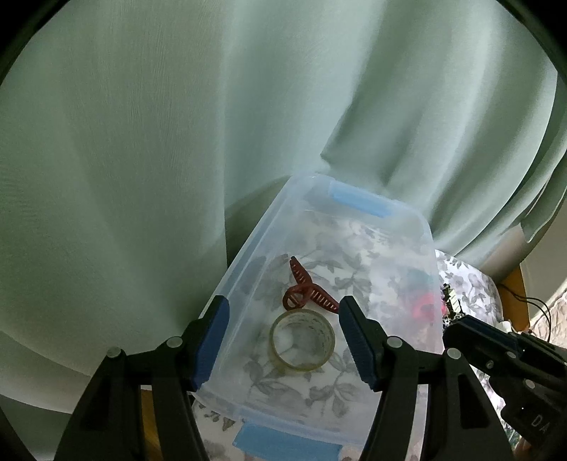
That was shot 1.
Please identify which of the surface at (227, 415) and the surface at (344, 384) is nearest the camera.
the surface at (227, 415)
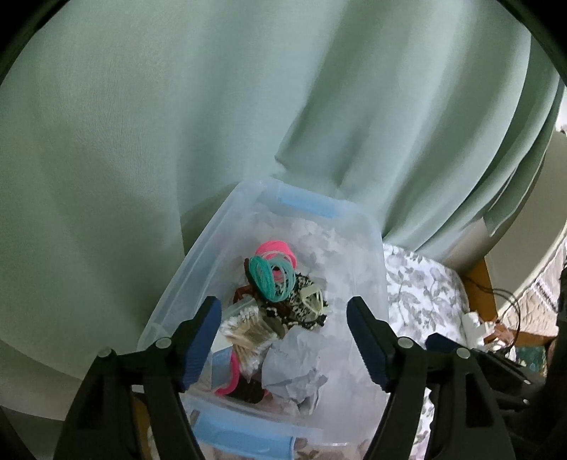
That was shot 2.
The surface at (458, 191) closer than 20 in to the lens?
yes
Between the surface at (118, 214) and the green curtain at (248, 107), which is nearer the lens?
the surface at (118, 214)
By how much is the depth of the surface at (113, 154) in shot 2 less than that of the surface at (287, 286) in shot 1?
8.7 in
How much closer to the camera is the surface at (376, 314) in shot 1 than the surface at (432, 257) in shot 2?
6.3 in
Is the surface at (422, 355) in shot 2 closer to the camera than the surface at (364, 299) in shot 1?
yes
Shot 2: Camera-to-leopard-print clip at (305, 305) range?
12.3 in
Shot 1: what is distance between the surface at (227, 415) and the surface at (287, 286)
10.4 in
